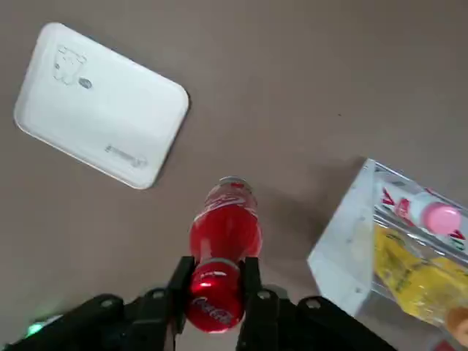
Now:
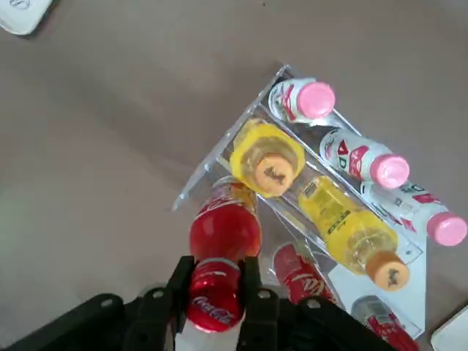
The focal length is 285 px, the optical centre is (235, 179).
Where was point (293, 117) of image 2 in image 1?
[413, 225]
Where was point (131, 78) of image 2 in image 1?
hidden
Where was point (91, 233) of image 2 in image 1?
[222, 335]
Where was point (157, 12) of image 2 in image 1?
[250, 143]
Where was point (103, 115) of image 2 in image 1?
hidden
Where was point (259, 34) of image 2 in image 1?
[340, 138]
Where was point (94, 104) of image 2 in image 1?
hidden
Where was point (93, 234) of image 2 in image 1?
[224, 335]
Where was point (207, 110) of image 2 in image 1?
[307, 210]
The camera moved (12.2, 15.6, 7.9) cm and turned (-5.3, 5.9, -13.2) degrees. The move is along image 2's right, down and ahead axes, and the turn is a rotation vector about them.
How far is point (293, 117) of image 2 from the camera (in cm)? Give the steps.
In image 1: (413, 225)
Lens distortion: small
With the camera's turn undone = (413, 225) rotated by (5.3, -5.9, 13.2) degrees = (361, 230)
Parallax in y = 230 − 117 = 113 px
Pixels from centre = 230 − 179 = 51 px
Depth = (focal length × move down − pixels from centre × move ahead) / parallax = (285 × 15.6 − 51 × 7.9) / 113 = (4446 − 402.9) / 113 = 4043.1 / 113 = 35.8 cm
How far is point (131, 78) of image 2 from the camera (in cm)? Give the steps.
In image 1: hidden, so can't triangulate
Estimated depth ≈ 48.7 cm
